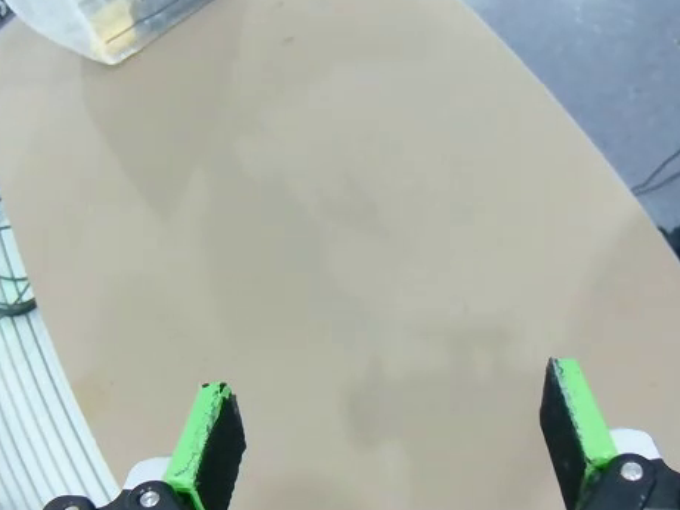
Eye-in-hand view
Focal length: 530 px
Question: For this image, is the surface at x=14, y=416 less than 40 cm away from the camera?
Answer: no

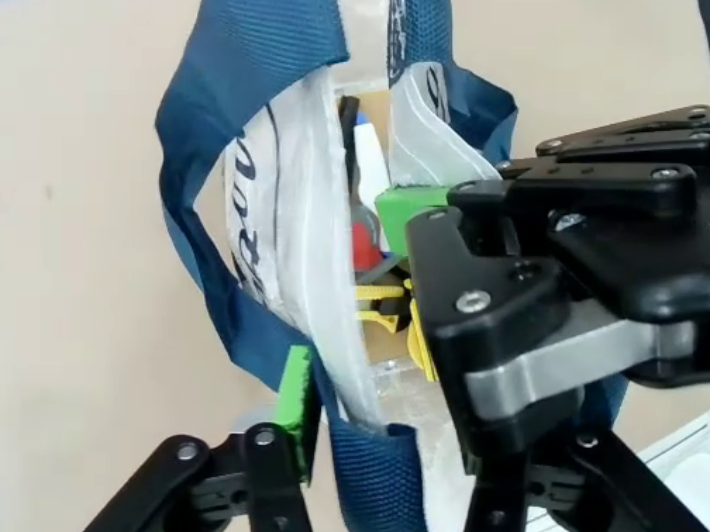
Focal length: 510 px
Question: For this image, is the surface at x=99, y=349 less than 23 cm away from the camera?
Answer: no

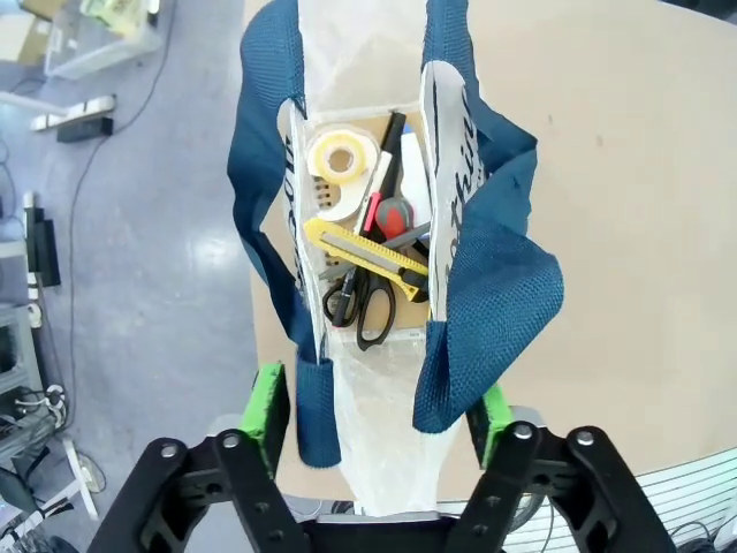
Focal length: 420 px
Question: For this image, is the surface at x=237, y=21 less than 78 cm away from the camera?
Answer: no

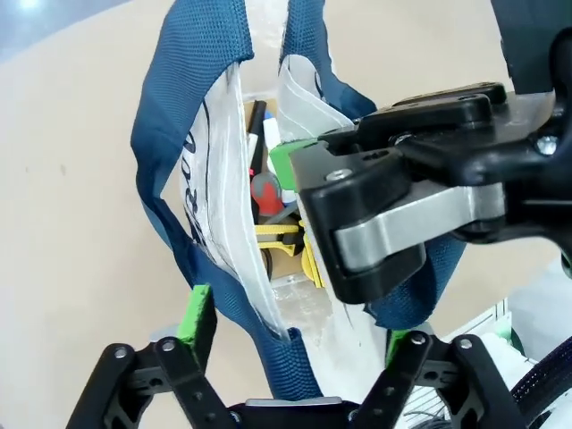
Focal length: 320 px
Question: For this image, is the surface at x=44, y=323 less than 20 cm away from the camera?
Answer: no

